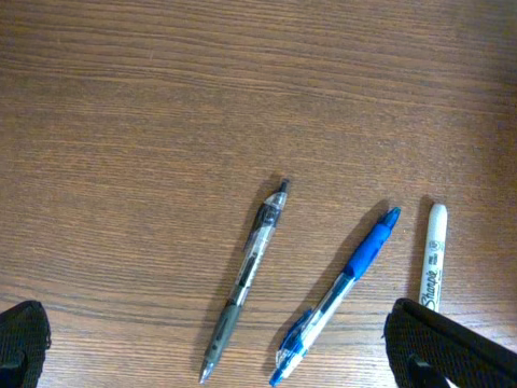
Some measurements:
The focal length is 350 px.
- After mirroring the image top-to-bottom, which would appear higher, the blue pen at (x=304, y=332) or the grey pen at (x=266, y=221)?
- the blue pen
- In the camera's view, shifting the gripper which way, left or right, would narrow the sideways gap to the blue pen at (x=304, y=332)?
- right
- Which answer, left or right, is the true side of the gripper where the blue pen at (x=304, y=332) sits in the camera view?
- right
